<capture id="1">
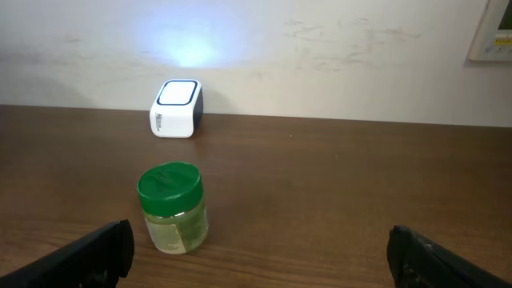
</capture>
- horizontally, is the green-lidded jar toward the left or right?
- left
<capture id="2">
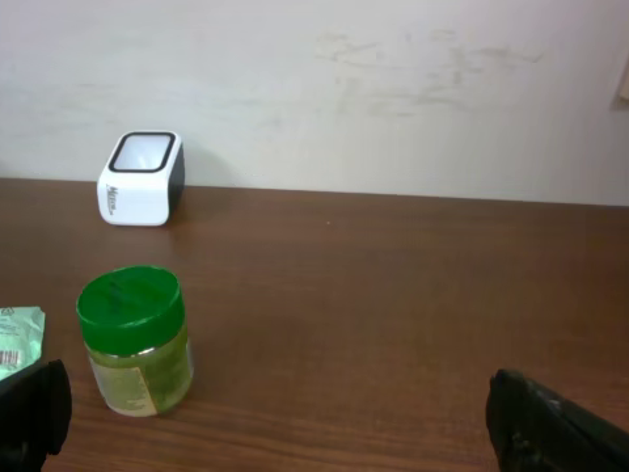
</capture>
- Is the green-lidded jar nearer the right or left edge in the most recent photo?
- left
